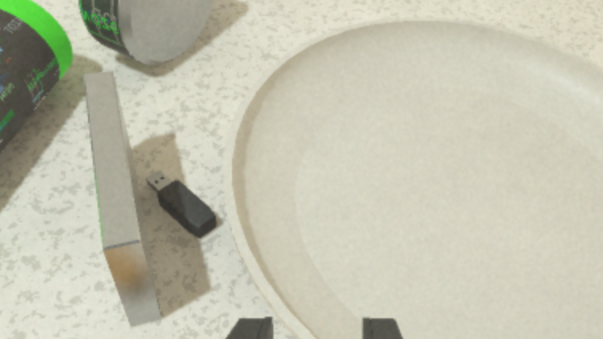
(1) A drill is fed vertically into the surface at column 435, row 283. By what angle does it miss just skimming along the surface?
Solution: About 90 degrees.
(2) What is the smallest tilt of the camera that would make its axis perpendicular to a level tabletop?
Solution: About 41 degrees.
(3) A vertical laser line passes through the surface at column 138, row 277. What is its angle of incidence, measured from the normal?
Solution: About 90 degrees.
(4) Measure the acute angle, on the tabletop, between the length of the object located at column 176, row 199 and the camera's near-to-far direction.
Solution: About 50 degrees.
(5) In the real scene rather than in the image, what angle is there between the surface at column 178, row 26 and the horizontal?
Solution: About 90 degrees.
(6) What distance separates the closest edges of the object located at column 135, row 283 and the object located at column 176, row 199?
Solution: About 0.4 cm.
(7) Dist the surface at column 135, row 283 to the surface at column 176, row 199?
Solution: About 6.2 cm.
